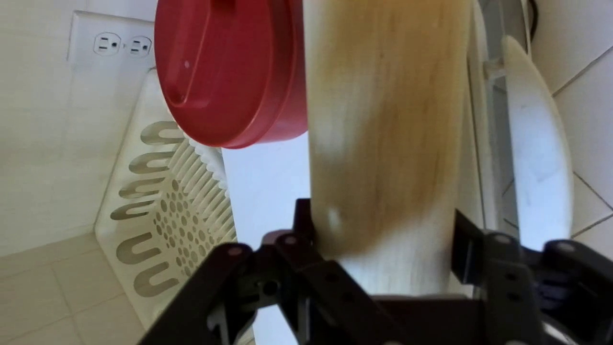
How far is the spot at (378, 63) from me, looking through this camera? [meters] 0.10 m
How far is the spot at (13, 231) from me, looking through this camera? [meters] 0.63 m
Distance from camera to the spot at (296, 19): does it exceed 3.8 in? Yes
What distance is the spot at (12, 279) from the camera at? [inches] 26 in
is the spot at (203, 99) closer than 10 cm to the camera No
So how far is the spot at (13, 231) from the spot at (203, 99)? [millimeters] 638 mm
